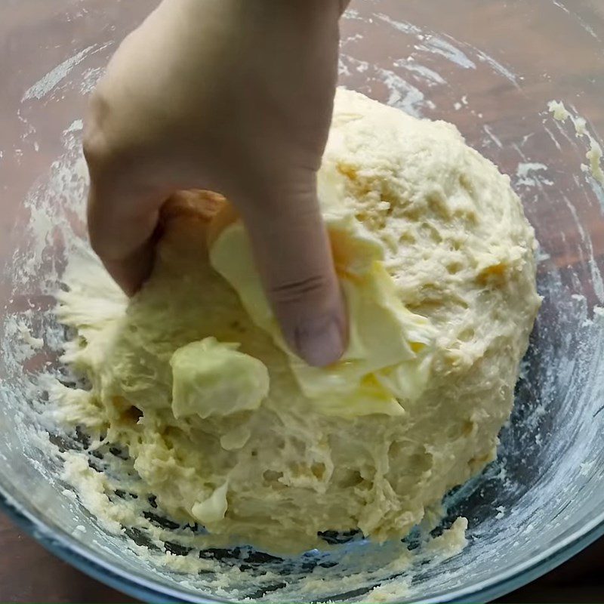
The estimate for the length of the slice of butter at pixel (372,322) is 0.087 m.
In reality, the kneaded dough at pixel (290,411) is 0.162 m wide.
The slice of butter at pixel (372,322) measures 0.045 m across.
